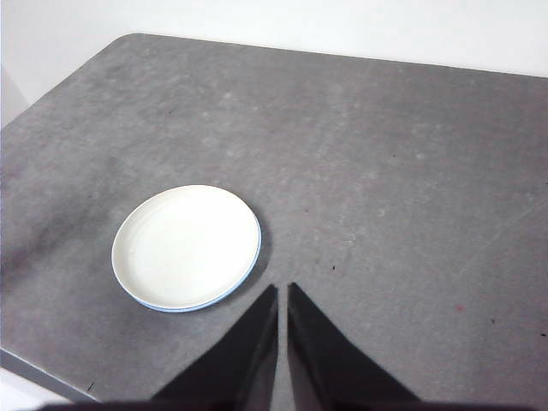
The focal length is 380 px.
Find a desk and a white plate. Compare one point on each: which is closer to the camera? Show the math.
Desk: pixel (385, 171), depth ~ 62.2 cm
White plate: pixel (186, 245), depth ~ 55.8 cm
Depths: 55.8 < 62.2
Closer to the camera: white plate
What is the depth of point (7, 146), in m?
0.770
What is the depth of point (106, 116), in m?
0.802
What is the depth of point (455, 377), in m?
0.419
